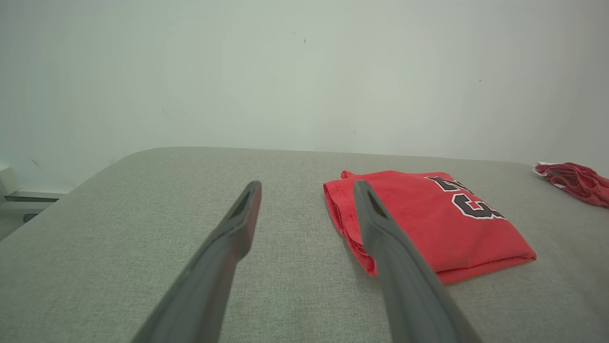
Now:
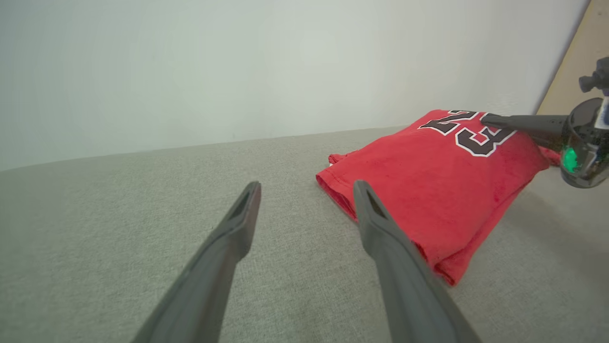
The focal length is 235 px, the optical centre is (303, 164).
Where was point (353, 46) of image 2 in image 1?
[433, 85]
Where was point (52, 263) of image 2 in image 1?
[225, 199]
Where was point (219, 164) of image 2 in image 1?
[317, 163]
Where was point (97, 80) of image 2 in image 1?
[232, 95]
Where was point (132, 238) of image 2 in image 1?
[270, 195]
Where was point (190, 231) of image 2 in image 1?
[304, 198]
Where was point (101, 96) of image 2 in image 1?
[231, 106]
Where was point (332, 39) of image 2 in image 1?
[414, 78]
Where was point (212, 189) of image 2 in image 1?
[315, 178]
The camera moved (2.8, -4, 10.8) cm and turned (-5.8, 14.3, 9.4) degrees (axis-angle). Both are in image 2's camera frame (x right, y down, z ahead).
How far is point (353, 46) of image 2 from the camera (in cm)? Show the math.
In image 1: (433, 85)
Lens distortion: small
With the camera's turn undone = (433, 85) rotated by (5.8, -14.3, -9.4) degrees = (353, 51)
Disparity in y = 51 - 46 = 5 px, too small to triangulate
Estimated depth ≈ 59.8 cm
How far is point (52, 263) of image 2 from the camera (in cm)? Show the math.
In image 1: (225, 199)
Lens distortion: too large to triangulate
Estimated depth ≈ 17.4 cm
